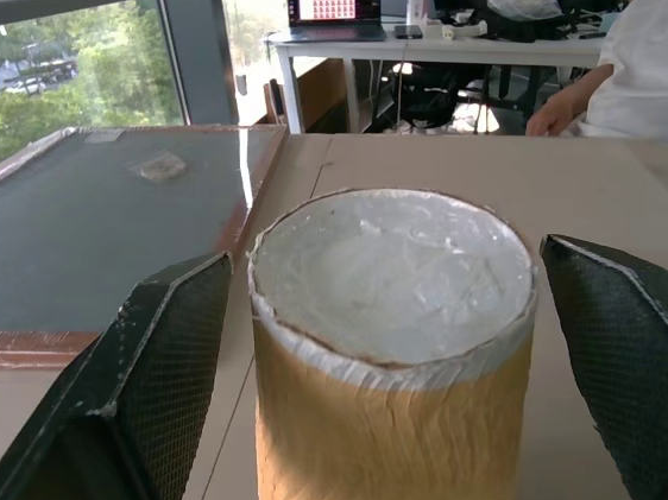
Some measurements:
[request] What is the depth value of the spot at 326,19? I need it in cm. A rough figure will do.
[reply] roughly 131 cm
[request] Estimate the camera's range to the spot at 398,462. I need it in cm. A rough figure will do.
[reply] roughly 7 cm
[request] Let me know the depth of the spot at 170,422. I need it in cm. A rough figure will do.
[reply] roughly 7 cm
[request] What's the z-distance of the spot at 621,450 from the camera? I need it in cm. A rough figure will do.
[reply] roughly 7 cm
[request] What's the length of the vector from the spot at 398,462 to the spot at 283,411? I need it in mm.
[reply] roughly 21 mm
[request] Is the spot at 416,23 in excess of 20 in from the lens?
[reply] yes
